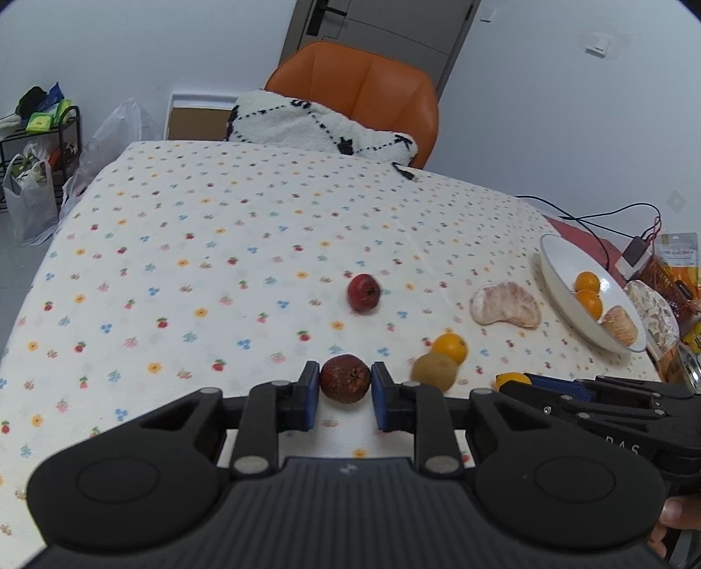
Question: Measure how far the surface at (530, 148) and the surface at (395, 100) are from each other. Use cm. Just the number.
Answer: 65.9

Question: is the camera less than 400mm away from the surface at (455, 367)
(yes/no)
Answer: Yes.

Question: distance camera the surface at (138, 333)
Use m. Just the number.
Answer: 0.164

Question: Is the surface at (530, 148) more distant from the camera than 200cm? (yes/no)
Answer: No.

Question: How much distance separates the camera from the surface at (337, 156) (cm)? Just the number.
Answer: 43.6

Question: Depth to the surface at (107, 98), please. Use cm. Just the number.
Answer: 104.0

